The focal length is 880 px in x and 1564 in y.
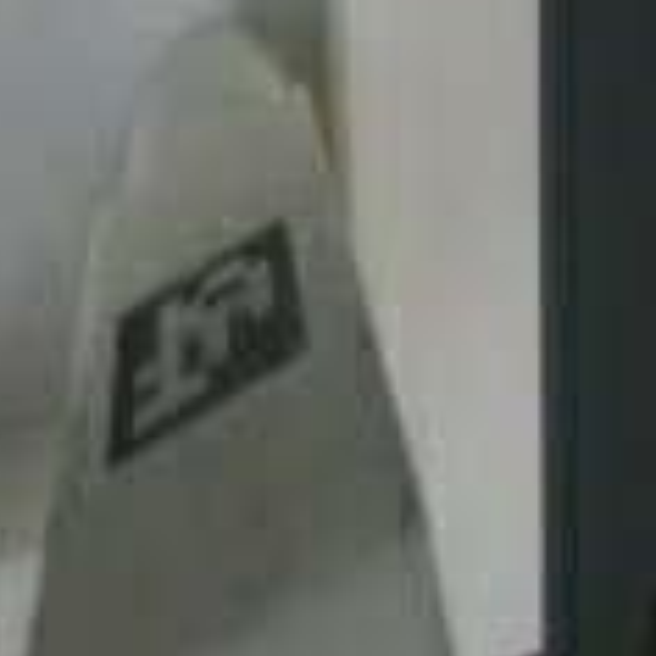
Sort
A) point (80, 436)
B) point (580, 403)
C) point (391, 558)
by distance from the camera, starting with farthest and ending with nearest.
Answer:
point (580, 403), point (80, 436), point (391, 558)

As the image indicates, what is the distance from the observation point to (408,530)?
0.211ft

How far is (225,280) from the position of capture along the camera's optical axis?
9.5cm

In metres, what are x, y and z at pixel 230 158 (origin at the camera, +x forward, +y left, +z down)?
(0.116, 0.013, -0.013)

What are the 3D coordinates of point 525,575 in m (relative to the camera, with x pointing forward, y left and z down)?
(0.147, -0.031, 0.022)

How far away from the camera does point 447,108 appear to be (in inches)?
4.96

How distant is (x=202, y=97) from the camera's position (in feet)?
0.42

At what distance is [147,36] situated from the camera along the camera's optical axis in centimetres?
14.1

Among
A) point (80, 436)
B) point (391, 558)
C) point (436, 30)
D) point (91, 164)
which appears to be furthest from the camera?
point (91, 164)

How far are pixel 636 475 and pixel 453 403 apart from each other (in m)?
0.06

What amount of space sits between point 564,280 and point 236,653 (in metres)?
0.12

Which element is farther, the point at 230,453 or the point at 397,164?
the point at 397,164

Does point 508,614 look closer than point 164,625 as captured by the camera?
No

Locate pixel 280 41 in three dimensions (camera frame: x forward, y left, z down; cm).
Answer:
(14.5, 0.8, -2.7)

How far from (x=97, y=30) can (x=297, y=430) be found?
0.08 m

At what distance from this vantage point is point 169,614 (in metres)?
0.07

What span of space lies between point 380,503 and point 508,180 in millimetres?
71

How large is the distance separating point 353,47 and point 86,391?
50 mm

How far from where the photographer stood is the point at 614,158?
164mm

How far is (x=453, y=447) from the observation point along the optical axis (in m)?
0.14

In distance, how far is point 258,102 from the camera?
12.7cm

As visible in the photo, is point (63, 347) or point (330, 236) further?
point (63, 347)

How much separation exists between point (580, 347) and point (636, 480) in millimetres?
21
